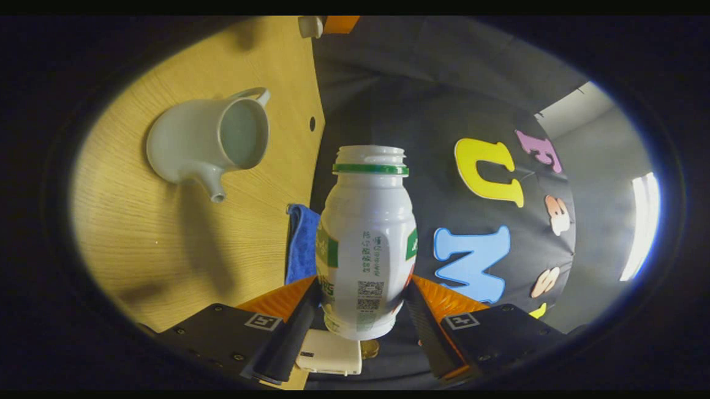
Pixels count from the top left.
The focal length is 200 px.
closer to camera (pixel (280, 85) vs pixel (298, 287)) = Pixel (298, 287).
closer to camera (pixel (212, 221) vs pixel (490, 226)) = Pixel (212, 221).
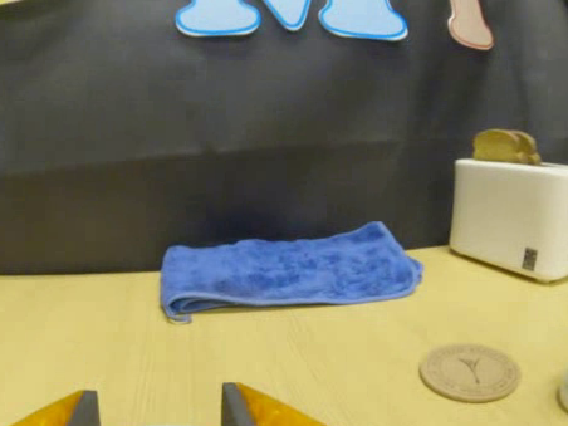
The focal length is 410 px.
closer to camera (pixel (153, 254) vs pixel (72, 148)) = Pixel (72, 148).
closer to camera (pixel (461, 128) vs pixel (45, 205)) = Pixel (45, 205).
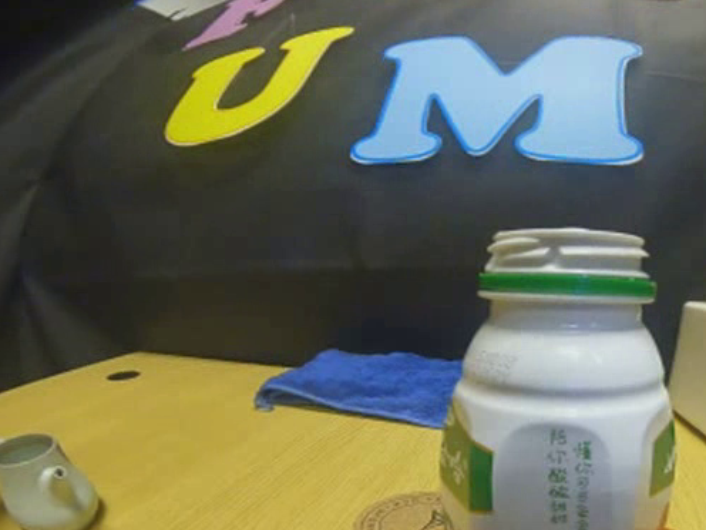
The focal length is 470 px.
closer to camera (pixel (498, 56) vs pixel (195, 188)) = Pixel (498, 56).
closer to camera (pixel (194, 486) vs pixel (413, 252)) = Pixel (194, 486).
